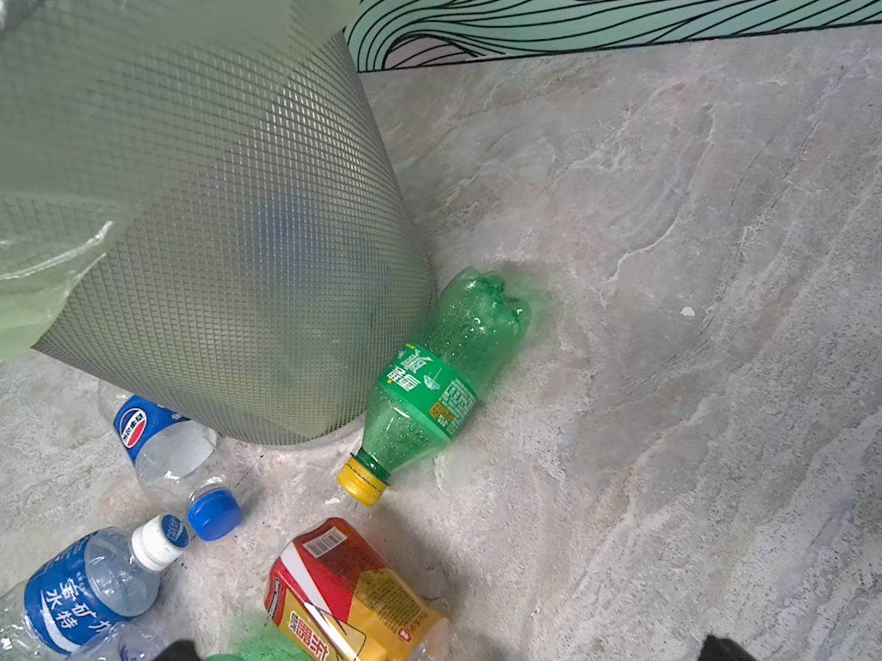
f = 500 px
> How long is the green bottle near (444, 370) please? (Unit: inches) Return JSON.
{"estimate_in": 6.4}
> Is the green bottle near (444, 370)'s width under 1.5 inches? Return JSON.
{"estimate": false}
> What is the Euclidean distance between the white-capped blue bottle near (98, 582) and the green bottle near (444, 370)? (Unit: inches) Return JSON.
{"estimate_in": 10.0}
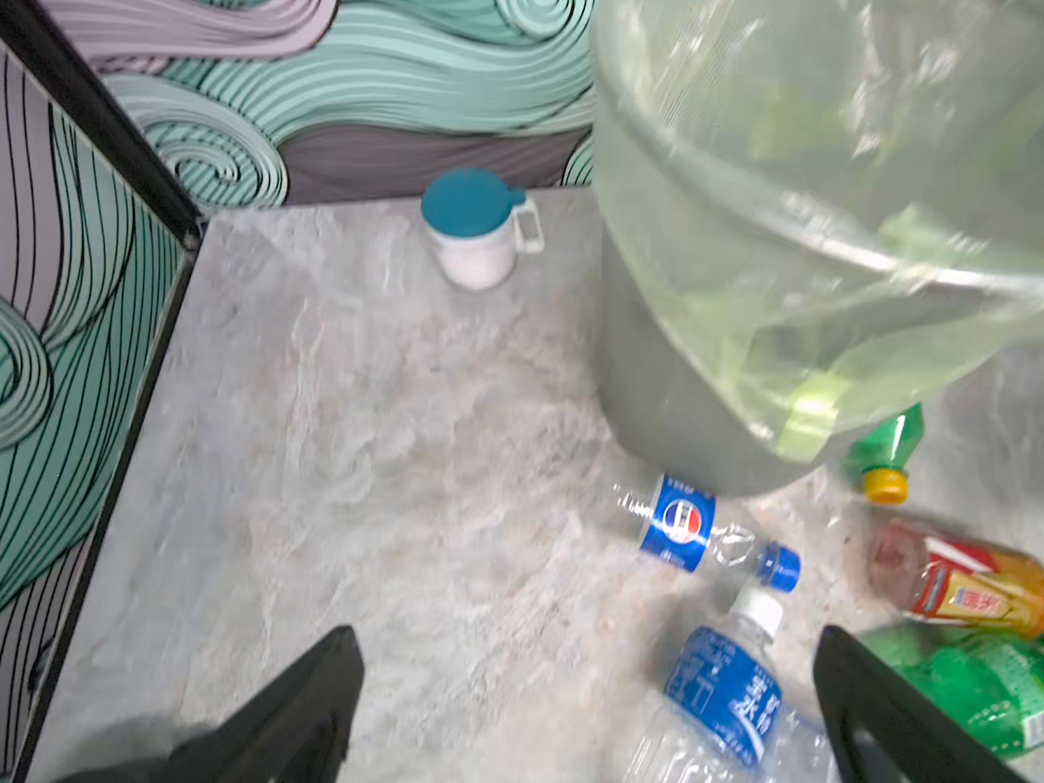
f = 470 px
> Is the teal lid's width under 2 inches? Return JSON.
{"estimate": false}
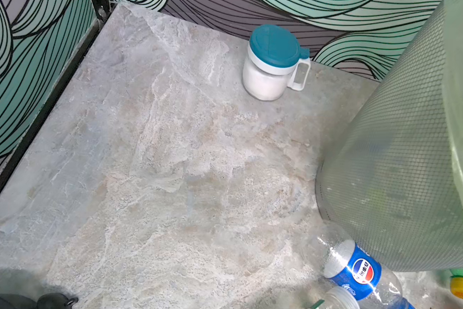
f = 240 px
> Is the white jar's width under 2 inches? Return JSON.
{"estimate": false}
